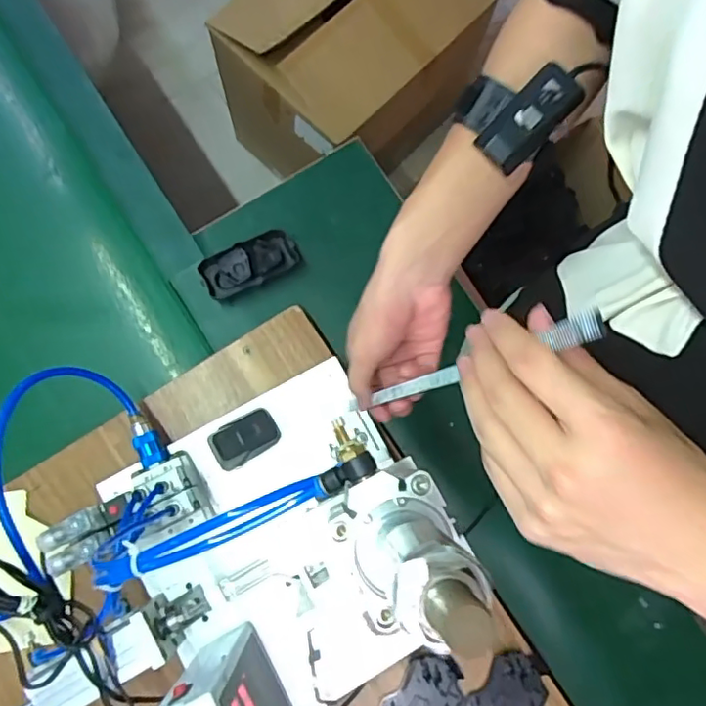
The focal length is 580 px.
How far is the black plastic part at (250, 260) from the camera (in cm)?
67.8
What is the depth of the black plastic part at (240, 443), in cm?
58.6
